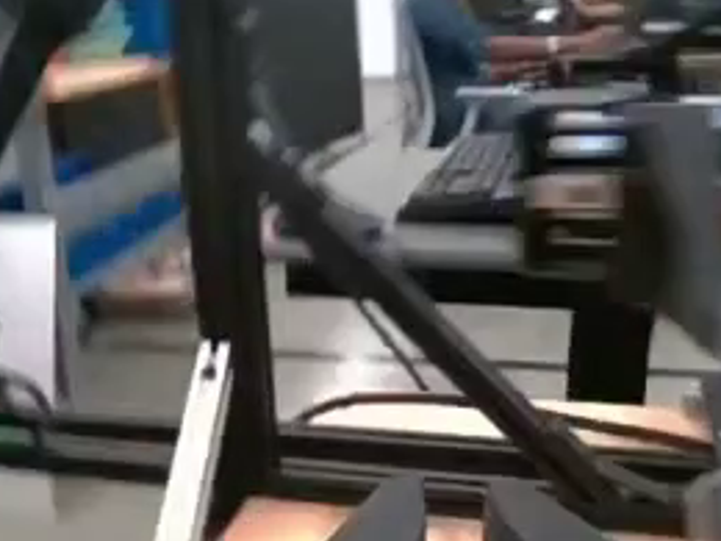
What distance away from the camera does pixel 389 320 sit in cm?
53.4

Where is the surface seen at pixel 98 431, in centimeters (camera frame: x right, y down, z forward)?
(-19.0, 11.7, 64.6)

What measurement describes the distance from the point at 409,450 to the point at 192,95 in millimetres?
268

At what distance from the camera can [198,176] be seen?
1.721 feet

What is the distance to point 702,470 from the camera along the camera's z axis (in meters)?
0.541

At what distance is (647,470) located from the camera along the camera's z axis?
54.6 centimetres

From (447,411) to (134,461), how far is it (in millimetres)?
227

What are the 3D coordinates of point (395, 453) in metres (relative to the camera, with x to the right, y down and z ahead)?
(0.023, 0.125, 0.601)

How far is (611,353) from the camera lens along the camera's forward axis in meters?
0.890

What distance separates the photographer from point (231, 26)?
0.502m

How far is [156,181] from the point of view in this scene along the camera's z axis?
2.960m

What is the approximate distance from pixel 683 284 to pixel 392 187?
0.889 meters

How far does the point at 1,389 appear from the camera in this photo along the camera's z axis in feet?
2.218

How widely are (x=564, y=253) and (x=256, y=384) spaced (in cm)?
31.3

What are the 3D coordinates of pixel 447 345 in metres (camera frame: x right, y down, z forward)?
(0.052, 0.045, 0.531)

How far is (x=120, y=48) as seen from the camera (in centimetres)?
244.8

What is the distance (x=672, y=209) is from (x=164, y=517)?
367 millimetres
